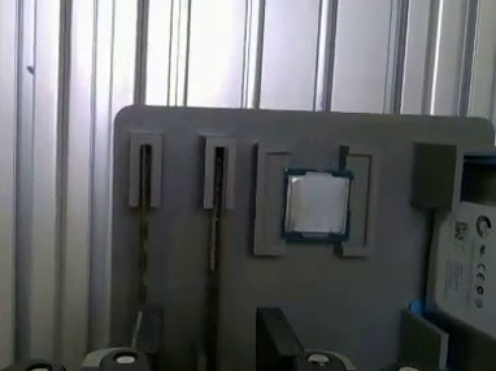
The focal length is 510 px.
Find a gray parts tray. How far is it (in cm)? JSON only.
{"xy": [344, 292], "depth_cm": 28.0}
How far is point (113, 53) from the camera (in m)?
0.267
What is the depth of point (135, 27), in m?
0.267
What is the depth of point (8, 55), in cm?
26.4
